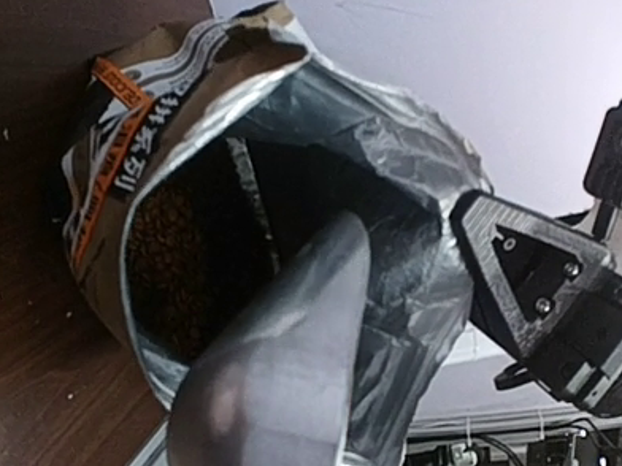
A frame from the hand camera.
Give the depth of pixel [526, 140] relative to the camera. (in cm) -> 65.3 cm
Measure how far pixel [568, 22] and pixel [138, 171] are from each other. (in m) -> 0.623 m
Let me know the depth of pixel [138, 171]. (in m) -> 0.182 m
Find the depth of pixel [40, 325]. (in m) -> 0.305 m
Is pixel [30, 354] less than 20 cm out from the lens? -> no
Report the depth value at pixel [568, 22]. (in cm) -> 59.9 cm
